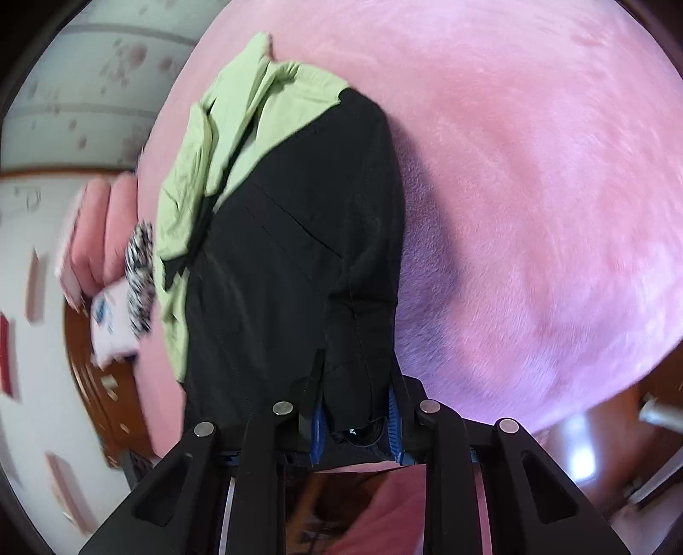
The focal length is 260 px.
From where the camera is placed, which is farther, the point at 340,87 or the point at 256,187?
the point at 256,187

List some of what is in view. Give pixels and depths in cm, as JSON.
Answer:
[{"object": "pink bedspread", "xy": [533, 192], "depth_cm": 11.2}, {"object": "green garment", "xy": [234, 139], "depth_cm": 25.1}]

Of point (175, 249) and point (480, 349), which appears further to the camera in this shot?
point (175, 249)

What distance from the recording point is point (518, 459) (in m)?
0.050

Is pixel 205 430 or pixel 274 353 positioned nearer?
pixel 205 430

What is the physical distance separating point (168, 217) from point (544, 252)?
57.0 centimetres

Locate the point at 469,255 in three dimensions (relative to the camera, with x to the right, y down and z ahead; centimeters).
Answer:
(6.9, -2.0, 13.7)

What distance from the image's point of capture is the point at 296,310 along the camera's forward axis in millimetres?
212

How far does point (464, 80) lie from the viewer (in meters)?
0.121

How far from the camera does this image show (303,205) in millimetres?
200

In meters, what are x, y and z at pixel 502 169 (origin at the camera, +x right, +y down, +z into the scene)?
(0.089, -0.069, 0.120)

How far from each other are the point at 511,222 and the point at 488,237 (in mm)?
17

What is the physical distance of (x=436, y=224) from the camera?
0.481ft

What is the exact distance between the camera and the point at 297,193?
203 millimetres

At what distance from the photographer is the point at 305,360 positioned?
0.686 ft

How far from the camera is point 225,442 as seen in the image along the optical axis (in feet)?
0.212

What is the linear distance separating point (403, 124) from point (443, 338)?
144 millimetres

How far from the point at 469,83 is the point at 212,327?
0.373m
